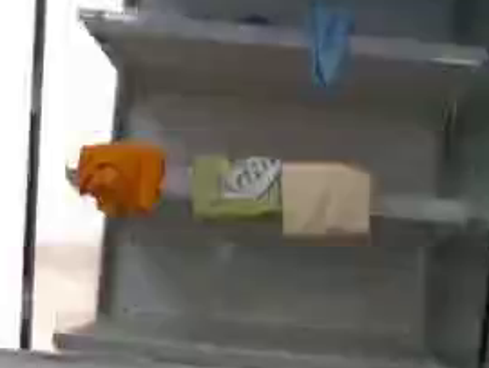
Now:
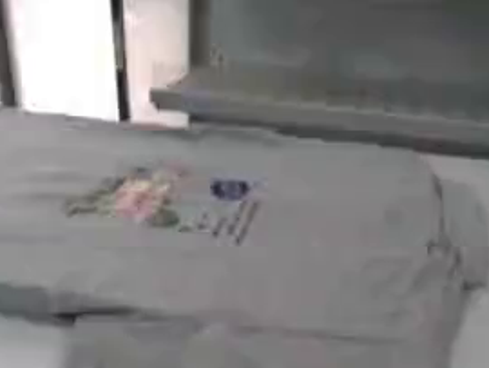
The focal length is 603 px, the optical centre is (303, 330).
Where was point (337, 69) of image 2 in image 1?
[230, 319]
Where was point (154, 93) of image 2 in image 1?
[57, 335]
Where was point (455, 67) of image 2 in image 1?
[331, 318]
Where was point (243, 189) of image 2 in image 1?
out of view
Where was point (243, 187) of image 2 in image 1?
out of view
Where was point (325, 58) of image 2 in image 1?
[218, 310]
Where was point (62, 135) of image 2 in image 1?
out of view
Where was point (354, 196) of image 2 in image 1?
out of view
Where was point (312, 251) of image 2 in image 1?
out of view
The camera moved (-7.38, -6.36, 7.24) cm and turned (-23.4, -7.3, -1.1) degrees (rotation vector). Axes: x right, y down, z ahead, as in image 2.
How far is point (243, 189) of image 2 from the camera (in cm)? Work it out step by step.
In image 1: out of view, so can't triangulate
Estimated depth ≈ 52.8 cm
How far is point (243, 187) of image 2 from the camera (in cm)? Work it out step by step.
In image 1: out of view, so can't triangulate
Estimated depth ≈ 53.3 cm
